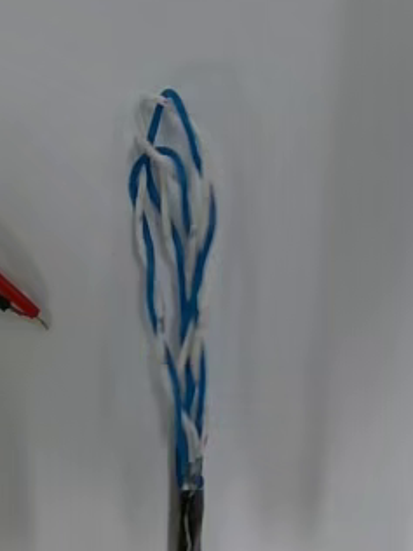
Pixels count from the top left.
Compute the depth of the point at (354, 450) in camera coordinates. In cm, please. Use a full sentence. -> The camera is separated from the point at (354, 450) by 11.7 centimetres.
Give the depth of the point at (304, 115) relative to the camera. In cm, please. Use a full sentence. -> The estimated depth of the point at (304, 115) from the camera is 10.3 centimetres.
Camera distance of the point at (220, 312) in cm? Use a full sentence. -> From the viewpoint of this photo, the point at (220, 312) is 10.9 centimetres away.
Give me the direct distance from the point at (239, 82) to the point at (314, 543). In cm, please. Use a full sentence. -> The 3D distance between the point at (239, 82) and the point at (314, 543) comes to 7.9 centimetres.
Measure the point at (373, 403) to the point at (220, 312), straight line. In cm, please. Use a full sentence. -> The direct distance between the point at (373, 403) and the point at (220, 312) works out to 3.1 centimetres.
Distance, the point at (304, 115) to the point at (352, 293) in cm? Use a full sentence. -> The actual distance between the point at (304, 115) and the point at (352, 293) is close to 2.8 centimetres.
In this picture, how far from the camera is the point at (314, 543) in cm? Use a full sentence. -> The photo places the point at (314, 543) at a depth of 12.0 centimetres.
